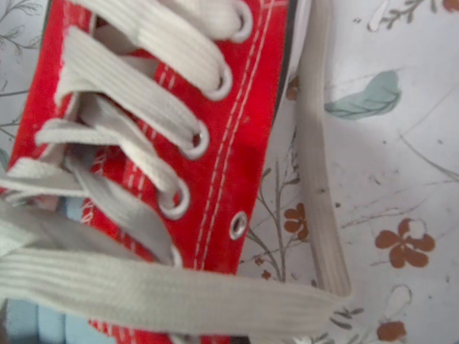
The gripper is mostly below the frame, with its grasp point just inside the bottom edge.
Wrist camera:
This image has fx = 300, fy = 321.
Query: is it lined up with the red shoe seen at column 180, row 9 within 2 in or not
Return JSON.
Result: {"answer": false}
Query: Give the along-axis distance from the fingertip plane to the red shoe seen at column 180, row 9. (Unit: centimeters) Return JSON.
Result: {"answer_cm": 2.3}
